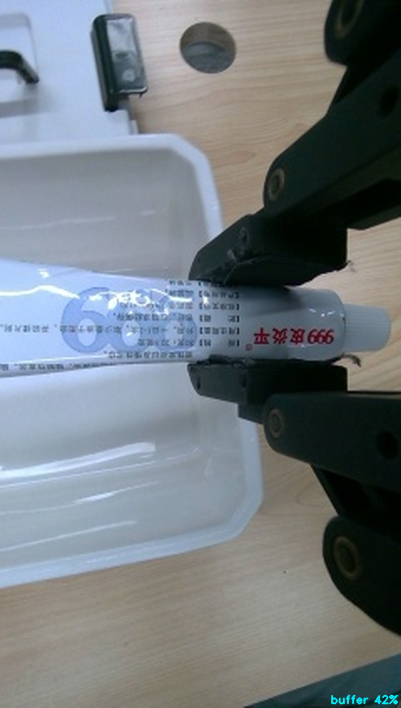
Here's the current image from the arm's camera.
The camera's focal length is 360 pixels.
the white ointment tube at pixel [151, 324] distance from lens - 9cm
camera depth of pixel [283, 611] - 26cm
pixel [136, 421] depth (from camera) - 27cm
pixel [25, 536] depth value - 25cm
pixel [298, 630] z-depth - 26cm
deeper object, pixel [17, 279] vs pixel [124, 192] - pixel [124, 192]
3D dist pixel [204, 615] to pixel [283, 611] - 6cm
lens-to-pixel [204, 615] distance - 26cm
